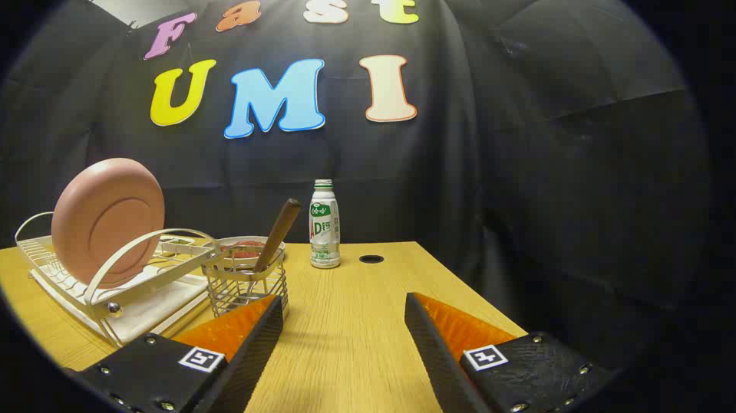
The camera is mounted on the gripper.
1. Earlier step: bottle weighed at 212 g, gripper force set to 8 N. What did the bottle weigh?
The bottle weighed 212 g.
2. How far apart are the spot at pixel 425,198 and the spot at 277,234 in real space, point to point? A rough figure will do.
I'd say 23 inches.
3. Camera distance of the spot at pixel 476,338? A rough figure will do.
Maybe 3 inches.
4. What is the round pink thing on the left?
A plate
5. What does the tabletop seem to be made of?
It seems to be made of light-coloured wood.
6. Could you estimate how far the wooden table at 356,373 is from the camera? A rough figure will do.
6 inches from the camera.
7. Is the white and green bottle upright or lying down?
It is standing upright.
